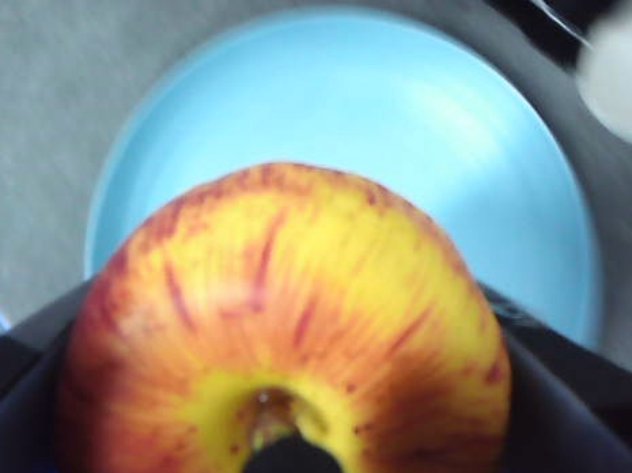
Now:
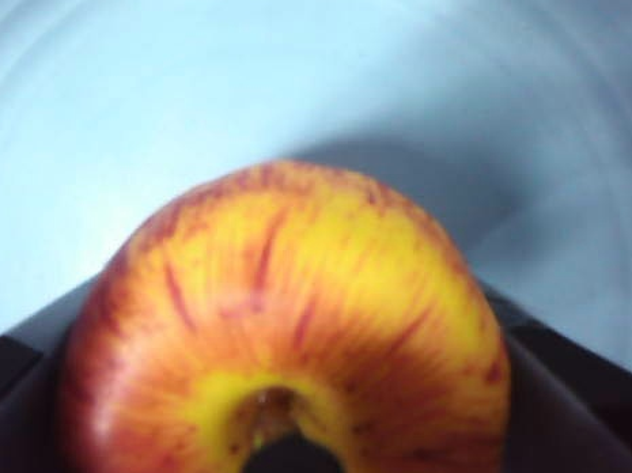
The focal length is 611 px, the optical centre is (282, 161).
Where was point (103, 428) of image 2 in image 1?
moved
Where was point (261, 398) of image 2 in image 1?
moved
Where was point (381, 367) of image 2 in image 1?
moved
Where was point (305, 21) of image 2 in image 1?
[340, 106]
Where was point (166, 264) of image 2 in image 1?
moved
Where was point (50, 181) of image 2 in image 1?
hidden
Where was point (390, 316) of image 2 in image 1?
moved
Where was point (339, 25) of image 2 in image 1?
[357, 107]
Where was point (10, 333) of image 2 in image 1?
on the gripper
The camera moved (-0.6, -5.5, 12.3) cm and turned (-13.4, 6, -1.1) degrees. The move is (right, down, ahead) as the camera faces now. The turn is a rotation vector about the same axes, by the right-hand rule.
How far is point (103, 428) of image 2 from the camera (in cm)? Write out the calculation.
Same point in image 1: it moved, so can't triangulate
Estimated depth ≈ 7.8 cm
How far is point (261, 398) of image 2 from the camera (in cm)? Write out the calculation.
Same point in image 1: it moved, so can't triangulate
Estimated depth ≈ 7.8 cm
